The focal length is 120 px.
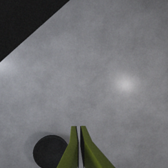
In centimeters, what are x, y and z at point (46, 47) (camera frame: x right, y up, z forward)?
(-10.5, 10.0, 31.3)

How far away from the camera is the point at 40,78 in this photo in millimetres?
323

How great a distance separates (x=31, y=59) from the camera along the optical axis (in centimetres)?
31.3

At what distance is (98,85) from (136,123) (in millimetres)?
164

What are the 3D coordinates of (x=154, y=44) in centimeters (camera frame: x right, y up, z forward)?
(19.3, 10.8, 34.5)

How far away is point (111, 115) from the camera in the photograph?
361 mm

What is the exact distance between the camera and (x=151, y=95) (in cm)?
36.5

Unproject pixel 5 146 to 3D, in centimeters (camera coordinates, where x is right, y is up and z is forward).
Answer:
(-23.9, -19.2, 33.9)

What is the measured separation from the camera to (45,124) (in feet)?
1.12

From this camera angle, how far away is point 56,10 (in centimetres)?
77.3

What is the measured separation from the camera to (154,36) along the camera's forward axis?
34.1 cm

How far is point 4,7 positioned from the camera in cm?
43.8

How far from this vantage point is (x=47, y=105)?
336mm
